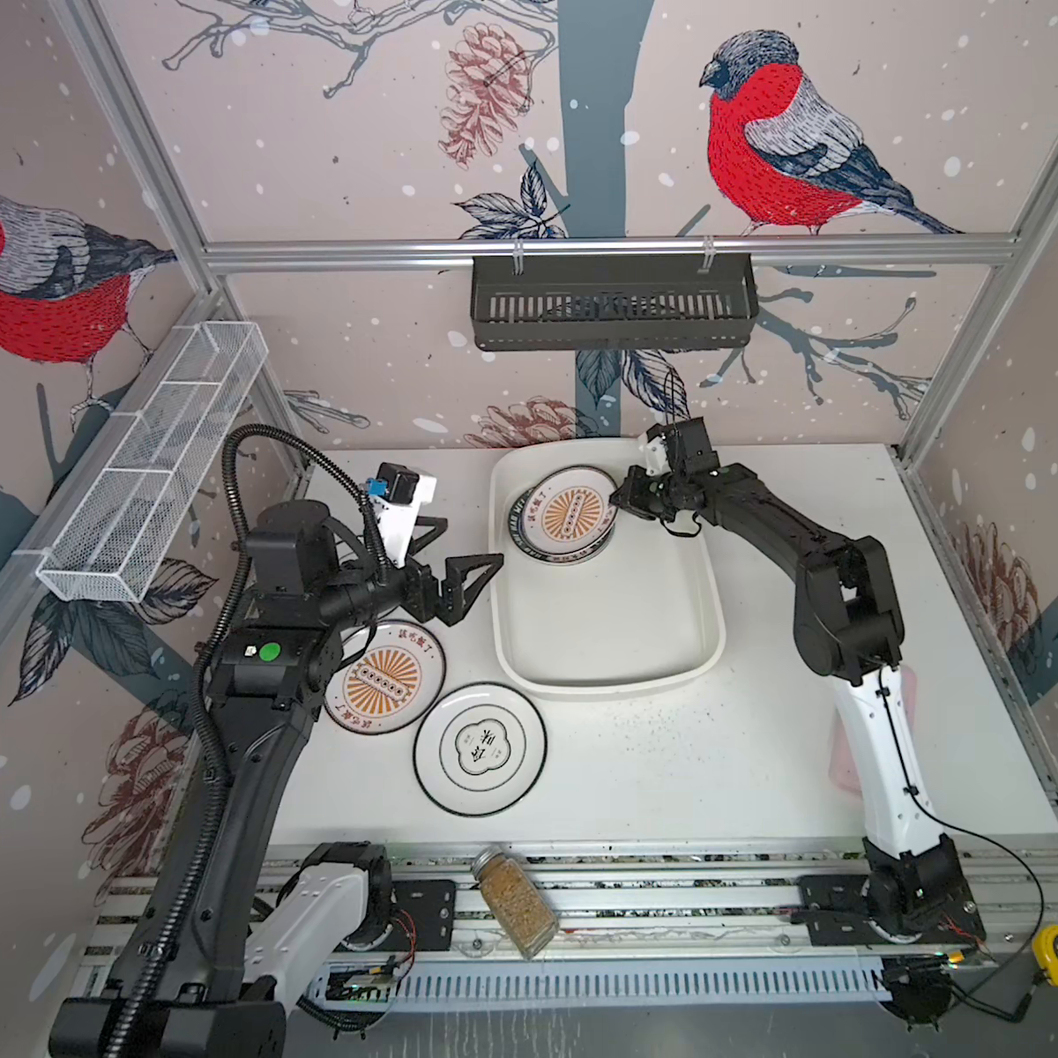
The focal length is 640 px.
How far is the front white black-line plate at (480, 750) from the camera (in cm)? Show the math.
True size ≈ 18.3 cm
Edge pixels: (433, 702), (528, 797)
Size in pixels = √((528 - 433)² + (797 - 702)²) = 134 px
Depth = focal length · true size / size in pixels = 640 · 18.3 / 134 = 87.4 cm
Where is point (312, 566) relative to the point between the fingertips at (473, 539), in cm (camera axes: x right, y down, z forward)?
-10.9, 1.5, -16.0
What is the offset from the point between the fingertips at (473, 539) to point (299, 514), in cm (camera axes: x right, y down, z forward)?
-12.2, -2.8, -15.7
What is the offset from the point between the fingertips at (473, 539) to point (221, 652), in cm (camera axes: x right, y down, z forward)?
-16.3, 7.8, -20.0
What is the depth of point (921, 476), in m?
1.255
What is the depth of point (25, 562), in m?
0.639
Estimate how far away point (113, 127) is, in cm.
79.5
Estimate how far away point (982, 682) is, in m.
0.944
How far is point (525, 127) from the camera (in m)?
0.849
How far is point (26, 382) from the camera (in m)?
0.686
